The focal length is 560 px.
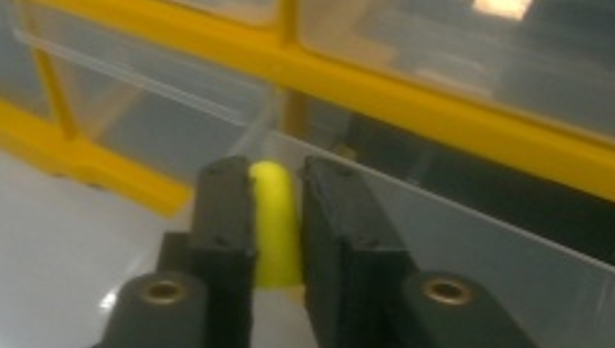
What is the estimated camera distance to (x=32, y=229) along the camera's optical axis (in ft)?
0.844

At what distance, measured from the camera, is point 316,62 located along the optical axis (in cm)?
15.8

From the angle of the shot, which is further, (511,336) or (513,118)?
(513,118)

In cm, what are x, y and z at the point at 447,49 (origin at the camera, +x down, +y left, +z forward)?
(-3.0, -3.3, 14.1)

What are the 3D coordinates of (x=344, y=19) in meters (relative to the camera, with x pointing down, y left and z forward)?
(-0.041, -0.009, 0.148)

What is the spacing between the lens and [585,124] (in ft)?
0.446

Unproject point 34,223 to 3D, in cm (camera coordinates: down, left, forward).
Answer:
(2.5, 13.4, 25.9)

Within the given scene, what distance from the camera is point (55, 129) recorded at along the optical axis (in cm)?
27.0

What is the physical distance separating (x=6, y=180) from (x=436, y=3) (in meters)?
0.241

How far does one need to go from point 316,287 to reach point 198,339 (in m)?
0.029

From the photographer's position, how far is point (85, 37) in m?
0.197

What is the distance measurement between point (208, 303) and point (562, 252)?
3.83 inches

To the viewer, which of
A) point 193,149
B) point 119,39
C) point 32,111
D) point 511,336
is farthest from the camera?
point 32,111

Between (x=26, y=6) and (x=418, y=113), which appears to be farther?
(x=26, y=6)

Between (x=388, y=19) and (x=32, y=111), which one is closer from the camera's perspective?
(x=388, y=19)

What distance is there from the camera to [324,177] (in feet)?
0.312

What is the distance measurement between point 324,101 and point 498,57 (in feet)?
0.173

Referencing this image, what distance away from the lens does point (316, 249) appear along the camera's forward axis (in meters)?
0.087

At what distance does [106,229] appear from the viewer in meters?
0.260

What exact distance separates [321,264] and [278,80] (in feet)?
0.305

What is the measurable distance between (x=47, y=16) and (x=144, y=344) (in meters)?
0.183

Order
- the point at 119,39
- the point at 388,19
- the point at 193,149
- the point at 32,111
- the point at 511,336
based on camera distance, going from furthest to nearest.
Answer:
the point at 32,111 > the point at 193,149 > the point at 119,39 > the point at 388,19 > the point at 511,336

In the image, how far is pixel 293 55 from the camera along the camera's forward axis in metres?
0.160
